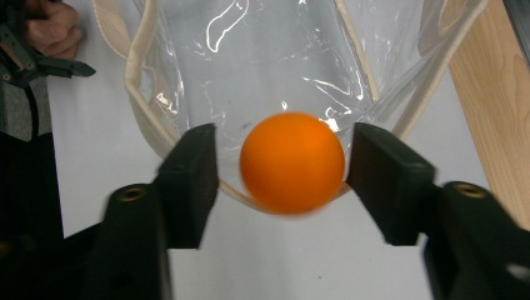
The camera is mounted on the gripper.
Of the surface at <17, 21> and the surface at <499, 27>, the surface at <499, 27> is lower.
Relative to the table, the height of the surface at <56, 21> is 0.06 m.
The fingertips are 0.21 m off the table.
